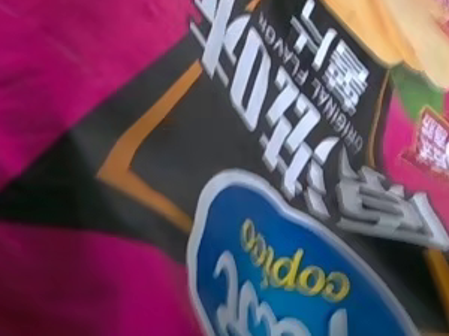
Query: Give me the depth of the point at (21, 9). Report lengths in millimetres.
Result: ~79 mm.
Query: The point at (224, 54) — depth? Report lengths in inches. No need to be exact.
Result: ~4 in.
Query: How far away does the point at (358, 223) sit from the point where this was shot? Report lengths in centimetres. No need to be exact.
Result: ~11 cm.
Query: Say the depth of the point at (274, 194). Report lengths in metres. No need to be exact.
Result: ~0.10 m.
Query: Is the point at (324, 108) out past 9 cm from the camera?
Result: Yes.
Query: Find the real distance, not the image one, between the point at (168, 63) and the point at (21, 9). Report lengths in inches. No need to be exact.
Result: ~1 in.
